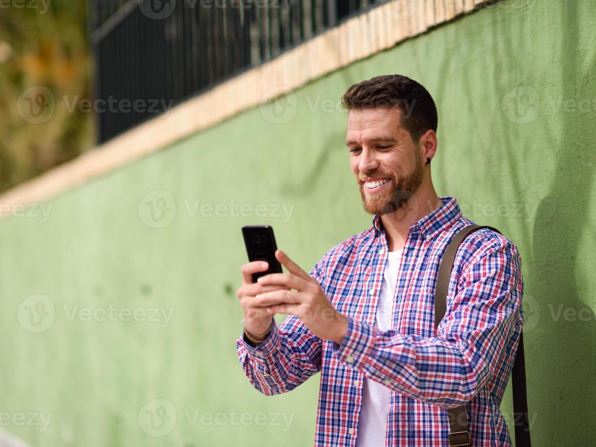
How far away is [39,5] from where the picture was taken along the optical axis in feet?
117

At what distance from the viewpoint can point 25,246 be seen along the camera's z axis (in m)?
18.9

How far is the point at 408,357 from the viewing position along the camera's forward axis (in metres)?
4.06

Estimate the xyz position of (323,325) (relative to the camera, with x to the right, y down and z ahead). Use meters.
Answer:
(0.07, 0.27, 4.12)

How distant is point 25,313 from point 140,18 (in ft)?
18.9

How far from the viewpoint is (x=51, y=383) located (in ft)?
55.7

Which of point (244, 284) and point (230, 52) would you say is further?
point (230, 52)

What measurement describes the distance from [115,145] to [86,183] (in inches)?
53.7

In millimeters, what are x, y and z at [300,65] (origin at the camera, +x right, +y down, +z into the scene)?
(16, -899, 8797)

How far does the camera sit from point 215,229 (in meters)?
10.6

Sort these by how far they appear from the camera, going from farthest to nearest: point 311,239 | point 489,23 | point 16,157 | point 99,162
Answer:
1. point 16,157
2. point 99,162
3. point 311,239
4. point 489,23

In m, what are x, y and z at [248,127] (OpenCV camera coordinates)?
(-0.32, -0.62, 9.87)

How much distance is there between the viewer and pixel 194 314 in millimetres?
10990

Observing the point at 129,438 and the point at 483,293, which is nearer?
the point at 483,293

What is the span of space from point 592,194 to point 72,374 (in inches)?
439

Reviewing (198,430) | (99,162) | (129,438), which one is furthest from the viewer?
(99,162)

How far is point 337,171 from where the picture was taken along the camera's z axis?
8.07 meters

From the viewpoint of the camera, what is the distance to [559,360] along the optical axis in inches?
216

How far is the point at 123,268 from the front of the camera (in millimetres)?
13520

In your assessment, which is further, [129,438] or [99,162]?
[99,162]

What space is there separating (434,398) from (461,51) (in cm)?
265

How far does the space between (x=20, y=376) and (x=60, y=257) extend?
3108 mm

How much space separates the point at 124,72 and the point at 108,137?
1.58 meters
